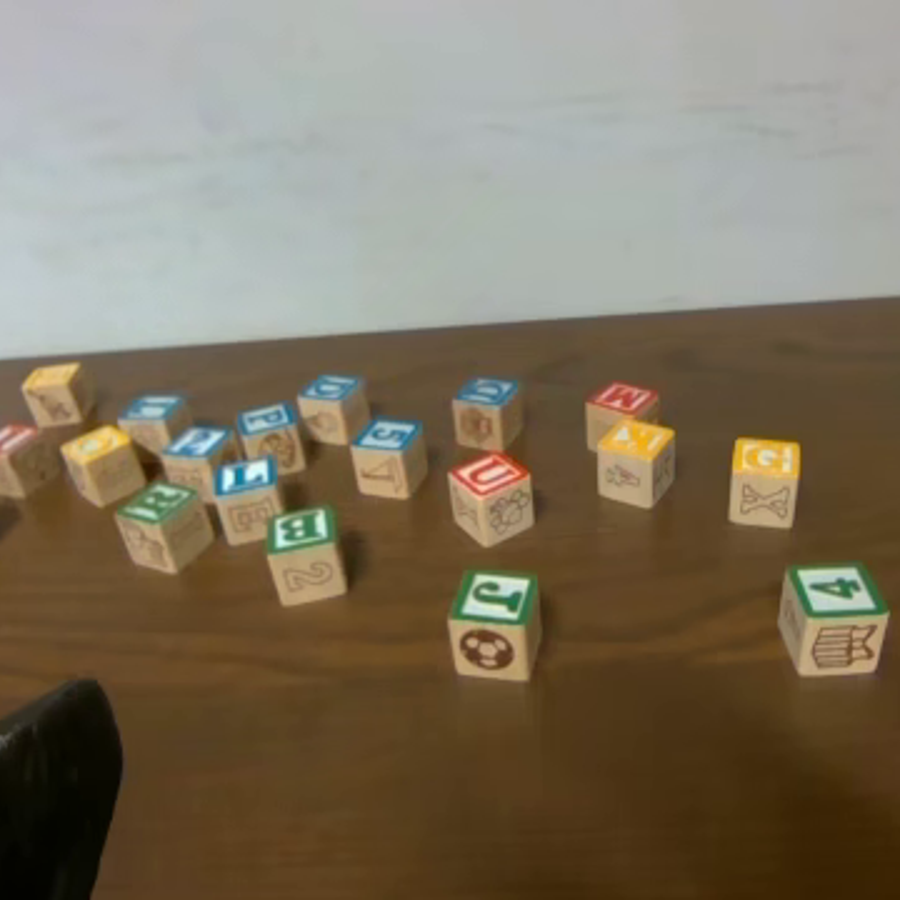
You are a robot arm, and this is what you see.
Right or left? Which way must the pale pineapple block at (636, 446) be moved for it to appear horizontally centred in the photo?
Left.
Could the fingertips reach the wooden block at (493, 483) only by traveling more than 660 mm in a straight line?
No.
